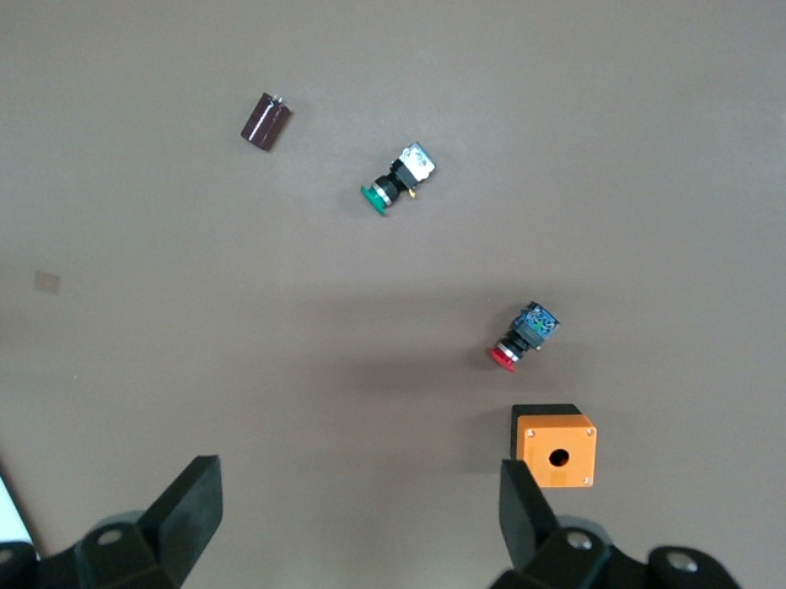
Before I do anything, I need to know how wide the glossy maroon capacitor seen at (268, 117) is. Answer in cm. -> 3.2 cm
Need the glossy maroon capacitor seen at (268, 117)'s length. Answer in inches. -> 2.1 in
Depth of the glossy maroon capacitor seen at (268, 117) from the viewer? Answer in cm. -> 48.6 cm
